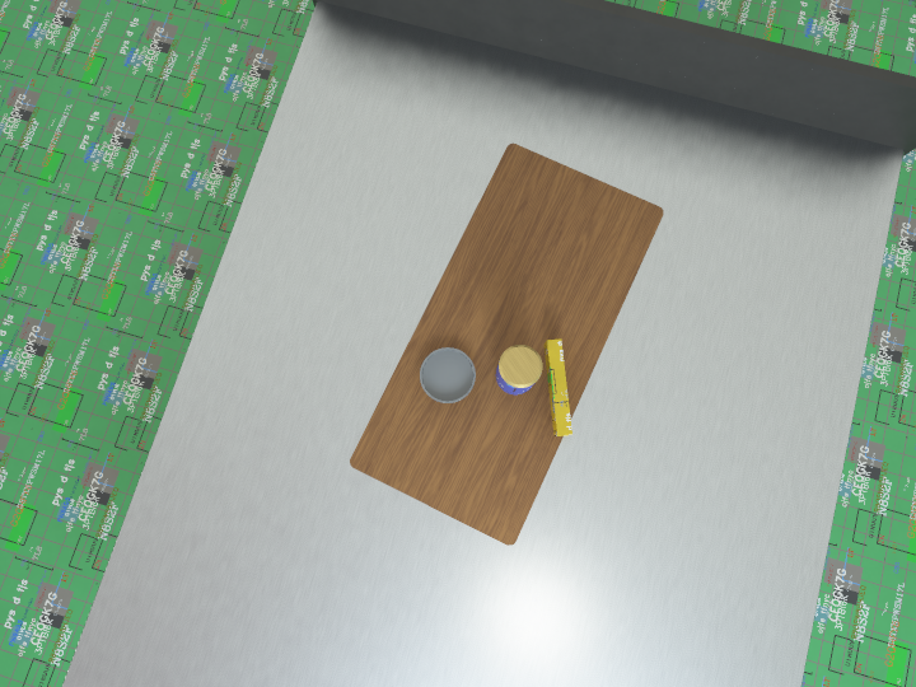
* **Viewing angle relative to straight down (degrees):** 10
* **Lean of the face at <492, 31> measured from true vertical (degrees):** 0
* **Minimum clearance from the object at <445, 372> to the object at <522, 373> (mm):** 34
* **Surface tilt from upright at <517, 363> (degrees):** 90
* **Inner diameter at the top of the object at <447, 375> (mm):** 87
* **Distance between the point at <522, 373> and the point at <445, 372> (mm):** 168
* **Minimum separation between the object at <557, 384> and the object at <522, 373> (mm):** 21
